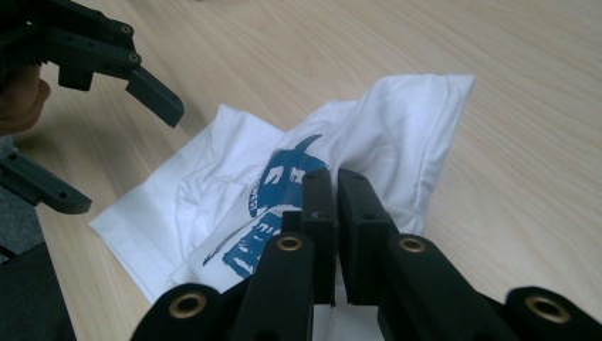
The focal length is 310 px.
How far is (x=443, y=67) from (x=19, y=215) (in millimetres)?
1279

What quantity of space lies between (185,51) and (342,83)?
157 mm

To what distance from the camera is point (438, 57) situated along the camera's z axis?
0.27 meters

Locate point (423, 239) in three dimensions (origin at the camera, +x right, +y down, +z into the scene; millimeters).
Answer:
(29, 16, 73)

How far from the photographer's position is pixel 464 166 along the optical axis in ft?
0.71

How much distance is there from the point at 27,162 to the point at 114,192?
0.274 feet

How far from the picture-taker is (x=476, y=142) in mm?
223

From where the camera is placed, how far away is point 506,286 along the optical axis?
17.8 cm

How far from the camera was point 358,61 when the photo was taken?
0.27 m

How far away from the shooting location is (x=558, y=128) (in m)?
0.22

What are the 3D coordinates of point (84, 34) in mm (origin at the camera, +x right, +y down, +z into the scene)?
(-138, -88, 196)

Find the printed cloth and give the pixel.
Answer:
(284, 185)

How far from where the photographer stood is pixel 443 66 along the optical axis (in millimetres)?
260

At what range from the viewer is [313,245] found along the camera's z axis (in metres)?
0.07

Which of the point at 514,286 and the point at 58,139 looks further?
the point at 58,139

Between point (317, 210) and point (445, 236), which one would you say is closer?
point (317, 210)

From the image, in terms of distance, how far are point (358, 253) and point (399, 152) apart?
0.248 feet

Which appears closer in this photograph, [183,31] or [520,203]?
[520,203]
